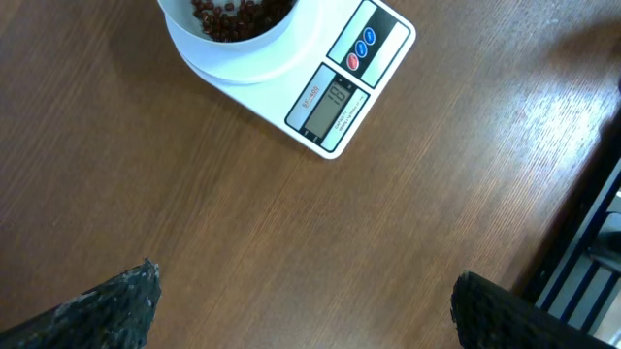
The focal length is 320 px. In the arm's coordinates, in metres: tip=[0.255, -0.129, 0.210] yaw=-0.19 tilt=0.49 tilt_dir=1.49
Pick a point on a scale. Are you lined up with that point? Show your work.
Scale: pixel (309, 79)
Going straight down, the gripper lands at: (322, 215)
Gap right in the image ≈ -0.014 m
Gap up in the image ≈ 0.129 m
Image right, in the arm's axes = (cos(yaw), sin(yaw)) = (cos(-0.19), sin(-0.19)) = (0.982, -0.189)
Image up, in the arm's axes = (-sin(yaw), cos(yaw)) = (0.189, 0.982)
Move = gap right × image right + gap up × image up = -0.014 × (0.982, -0.189) + 0.129 × (0.189, 0.982) = (0.011, 0.129) m
New position = tip + move = (0.255, -0.129) + (0.011, 0.129) = (0.266, 0.000) m
Distance to move = √(0.011² + 0.129²) = 0.129 m
Lined up (within 0.02 m)? 0.129 ≥ 0.02, so no
